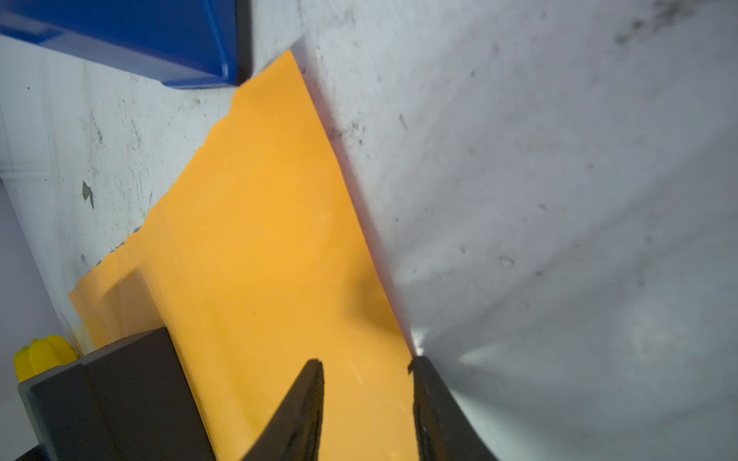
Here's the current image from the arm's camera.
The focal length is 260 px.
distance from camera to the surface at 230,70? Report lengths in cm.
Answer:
10.1
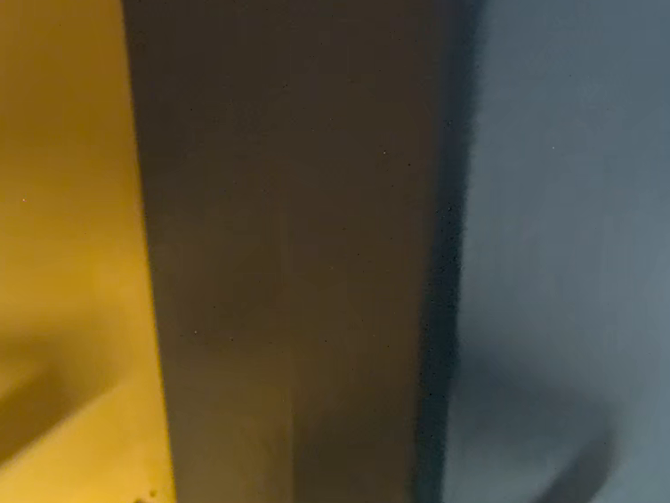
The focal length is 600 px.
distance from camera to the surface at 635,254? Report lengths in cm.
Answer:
7.6
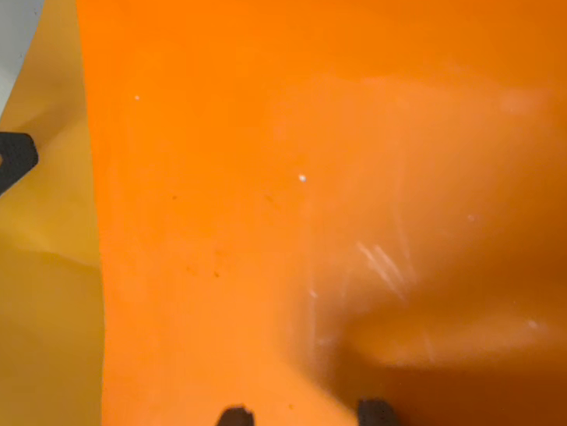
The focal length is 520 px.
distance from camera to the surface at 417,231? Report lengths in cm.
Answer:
8.6
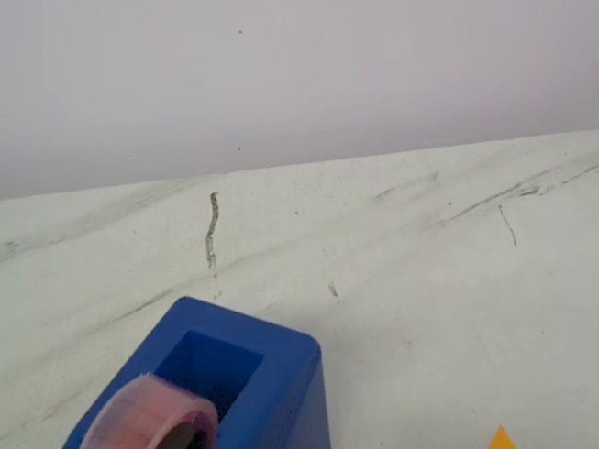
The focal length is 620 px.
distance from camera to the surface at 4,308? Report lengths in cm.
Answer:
33.2
